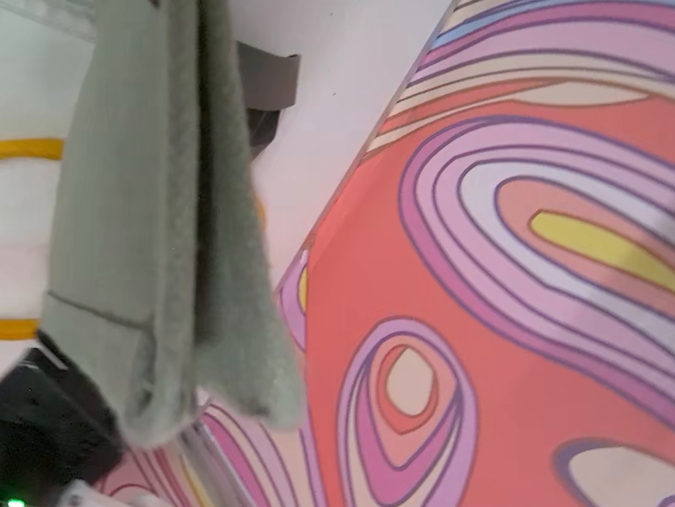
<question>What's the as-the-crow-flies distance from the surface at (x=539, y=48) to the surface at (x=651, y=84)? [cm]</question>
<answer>Around 9.9 centimetres.</answer>
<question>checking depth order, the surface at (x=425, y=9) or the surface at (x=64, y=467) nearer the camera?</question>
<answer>The surface at (x=64, y=467).</answer>
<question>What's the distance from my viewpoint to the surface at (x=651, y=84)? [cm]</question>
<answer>Around 53.7 centimetres.</answer>
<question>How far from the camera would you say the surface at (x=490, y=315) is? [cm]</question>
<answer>Around 56.9 centimetres.</answer>
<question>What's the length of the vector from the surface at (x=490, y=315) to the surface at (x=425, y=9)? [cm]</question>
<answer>Around 29.5 centimetres.</answer>
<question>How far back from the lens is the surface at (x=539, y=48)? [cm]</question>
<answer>Around 58.4 centimetres.</answer>
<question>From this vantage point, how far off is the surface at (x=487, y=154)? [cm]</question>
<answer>Around 59.3 centimetres.</answer>
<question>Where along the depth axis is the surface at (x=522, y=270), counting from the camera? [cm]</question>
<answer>Around 56.3 centimetres.</answer>
